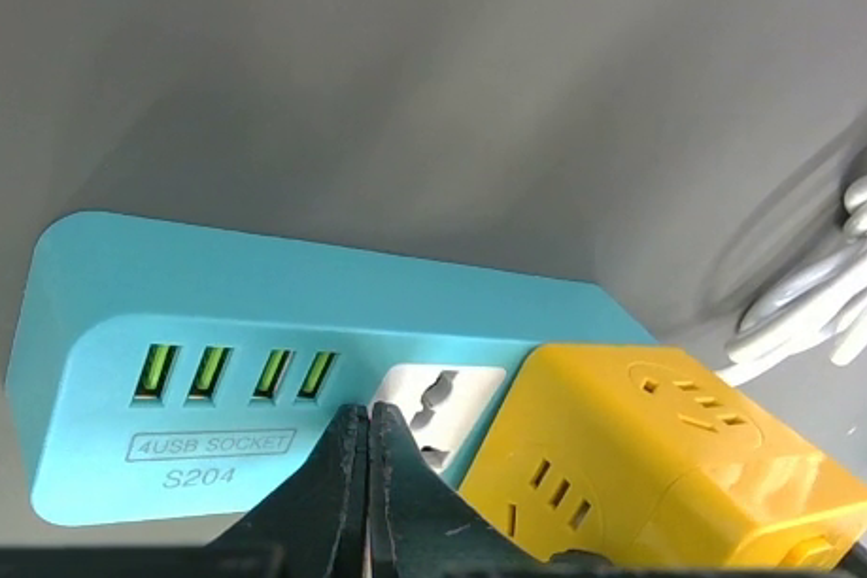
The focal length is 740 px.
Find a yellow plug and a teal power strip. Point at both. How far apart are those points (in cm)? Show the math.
Yellow plug: pixel (624, 456), depth ≈ 14.4 cm
Teal power strip: pixel (187, 357), depth ≈ 12.4 cm
Gap in the image plane ≈ 8.3 cm
Depth gap = 14.4 − 12.4 = 2.0 cm
Straight-line distance = √(gap in the image plane² + depth gap²) = √(8.3² + 2.0²) = 8.5 cm
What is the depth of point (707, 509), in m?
0.13
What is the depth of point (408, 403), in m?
0.16
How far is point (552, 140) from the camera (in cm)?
17.3
